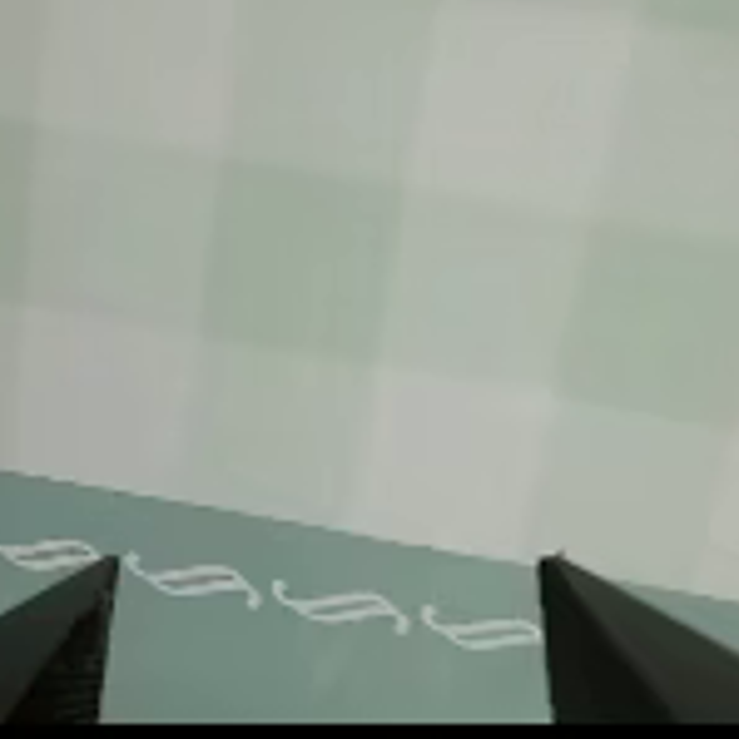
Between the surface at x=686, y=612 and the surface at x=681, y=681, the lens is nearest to the surface at x=681, y=681.
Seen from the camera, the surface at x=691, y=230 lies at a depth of 24.2 centimetres.
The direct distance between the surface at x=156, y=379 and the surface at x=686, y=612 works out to 13.2 centimetres.
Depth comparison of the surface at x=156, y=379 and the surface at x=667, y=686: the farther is the surface at x=156, y=379.
